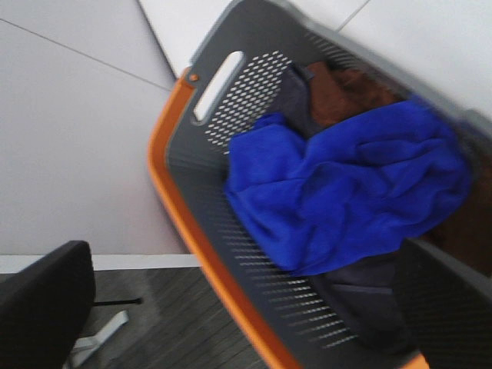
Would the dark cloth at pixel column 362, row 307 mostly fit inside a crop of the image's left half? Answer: No.
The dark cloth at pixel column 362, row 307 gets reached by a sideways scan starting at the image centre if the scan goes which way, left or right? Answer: Right.
